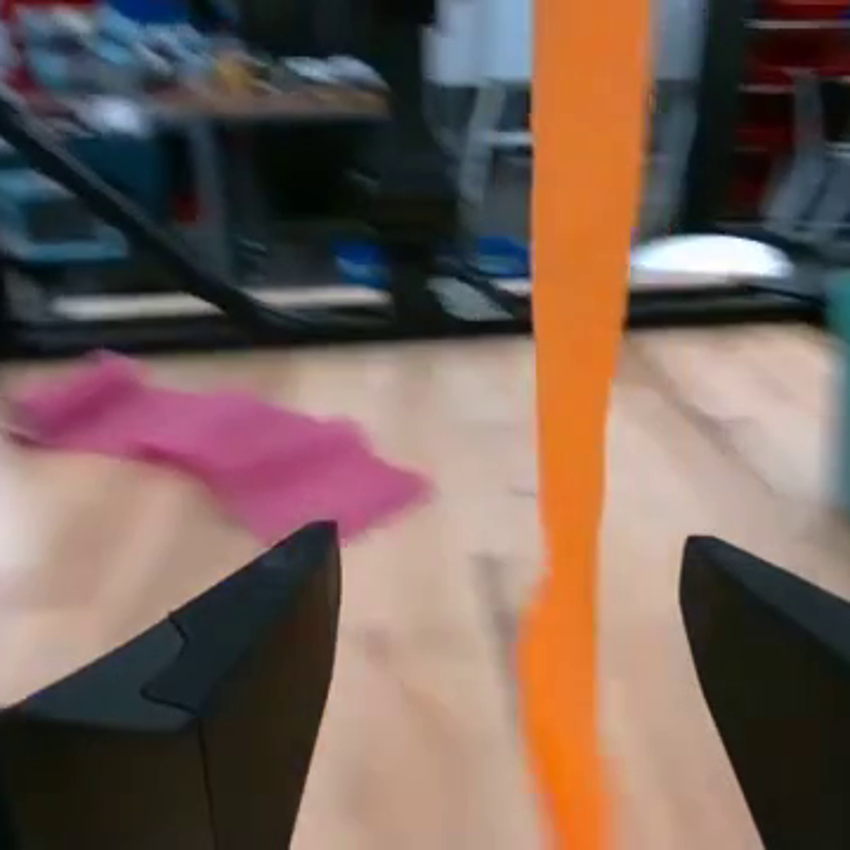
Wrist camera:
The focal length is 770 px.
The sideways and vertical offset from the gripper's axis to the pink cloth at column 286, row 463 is 104 millimeters left and 121 millimeters down.
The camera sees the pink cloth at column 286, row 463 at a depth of 449 millimeters.
